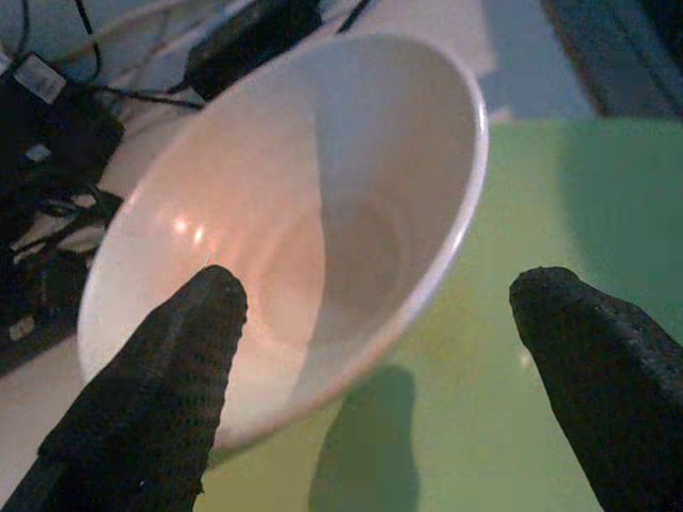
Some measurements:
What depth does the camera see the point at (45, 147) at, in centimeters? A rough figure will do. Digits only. 40
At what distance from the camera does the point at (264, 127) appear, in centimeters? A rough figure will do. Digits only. 19
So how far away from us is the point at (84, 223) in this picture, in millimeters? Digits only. 366
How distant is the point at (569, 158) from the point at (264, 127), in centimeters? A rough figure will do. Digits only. 13
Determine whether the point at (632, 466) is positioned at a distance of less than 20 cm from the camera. Yes.
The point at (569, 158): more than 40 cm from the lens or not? No.
